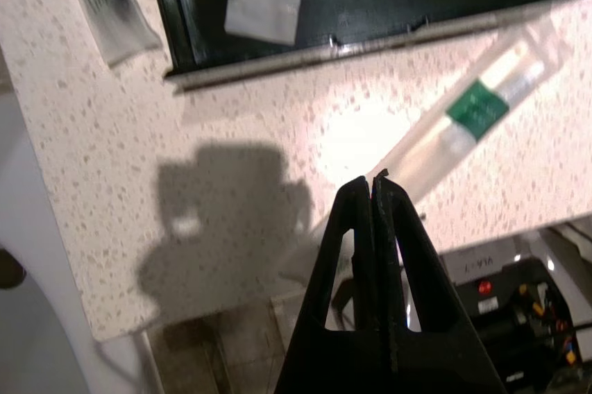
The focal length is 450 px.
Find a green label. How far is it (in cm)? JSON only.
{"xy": [479, 107], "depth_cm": 26.1}
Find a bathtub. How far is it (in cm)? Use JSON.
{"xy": [3, 370], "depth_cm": 91.5}
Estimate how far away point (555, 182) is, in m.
0.281
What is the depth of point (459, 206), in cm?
27.9
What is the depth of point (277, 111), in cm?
26.7
